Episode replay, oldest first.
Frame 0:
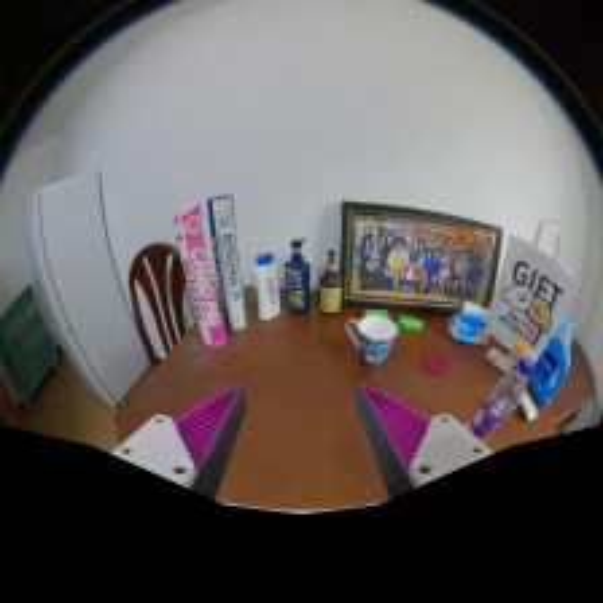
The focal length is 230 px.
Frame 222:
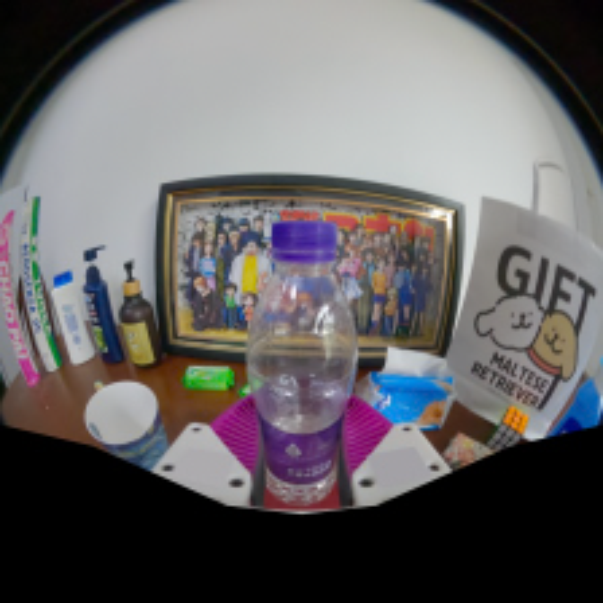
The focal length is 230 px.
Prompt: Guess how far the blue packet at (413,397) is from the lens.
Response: 28.5 centimeters.

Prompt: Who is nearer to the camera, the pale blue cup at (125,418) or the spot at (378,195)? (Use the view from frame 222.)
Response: The pale blue cup at (125,418).

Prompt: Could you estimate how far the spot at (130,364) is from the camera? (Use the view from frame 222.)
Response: 36.9 centimeters.

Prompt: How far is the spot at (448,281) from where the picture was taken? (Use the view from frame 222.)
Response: 40.6 centimeters.

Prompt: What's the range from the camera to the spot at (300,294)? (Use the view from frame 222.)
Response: 9.4 centimeters.

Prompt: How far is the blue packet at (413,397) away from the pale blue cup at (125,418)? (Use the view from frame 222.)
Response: 37.5 centimeters.

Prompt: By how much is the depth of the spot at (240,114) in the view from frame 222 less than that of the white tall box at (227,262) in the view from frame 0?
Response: 21.1 centimeters.

